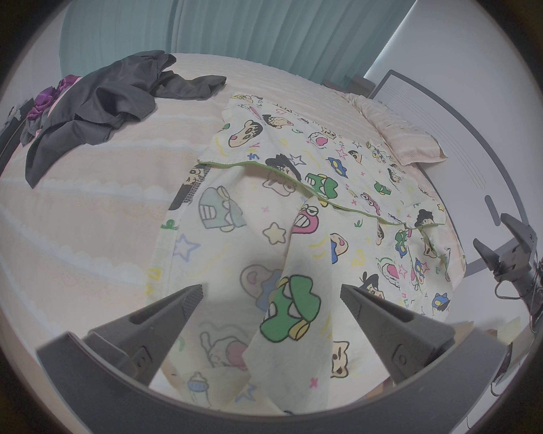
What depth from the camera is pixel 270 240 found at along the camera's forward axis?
133 mm

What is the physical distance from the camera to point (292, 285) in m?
0.10

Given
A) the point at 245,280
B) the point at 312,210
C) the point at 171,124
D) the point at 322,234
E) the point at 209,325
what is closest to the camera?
the point at 209,325

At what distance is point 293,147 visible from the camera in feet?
0.71

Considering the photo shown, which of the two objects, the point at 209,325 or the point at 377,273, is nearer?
the point at 209,325

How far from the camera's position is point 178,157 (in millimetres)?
148

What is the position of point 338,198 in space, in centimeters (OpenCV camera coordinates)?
(9.1, -2.4, 18.5)

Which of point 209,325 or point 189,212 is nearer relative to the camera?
point 209,325

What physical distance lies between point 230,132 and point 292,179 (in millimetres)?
109

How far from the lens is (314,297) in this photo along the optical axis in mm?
98

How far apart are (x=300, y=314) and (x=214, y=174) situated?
14.6 cm

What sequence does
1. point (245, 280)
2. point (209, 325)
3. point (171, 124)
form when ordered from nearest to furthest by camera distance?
point (209, 325) < point (245, 280) < point (171, 124)

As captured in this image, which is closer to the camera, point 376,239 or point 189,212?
point 189,212

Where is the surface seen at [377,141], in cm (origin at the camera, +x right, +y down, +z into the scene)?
(42.8, -30.5, 46.9)

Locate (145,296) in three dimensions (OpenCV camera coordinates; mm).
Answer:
(-94, 60, 80)

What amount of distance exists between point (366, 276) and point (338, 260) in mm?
47

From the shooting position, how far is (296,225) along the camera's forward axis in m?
0.14

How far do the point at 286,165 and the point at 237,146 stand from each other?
0.06 metres

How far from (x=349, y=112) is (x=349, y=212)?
0.71 m

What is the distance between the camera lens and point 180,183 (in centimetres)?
13.4

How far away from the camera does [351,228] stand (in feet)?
0.56

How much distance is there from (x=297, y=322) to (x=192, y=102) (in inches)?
14.31

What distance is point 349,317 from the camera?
0.372ft
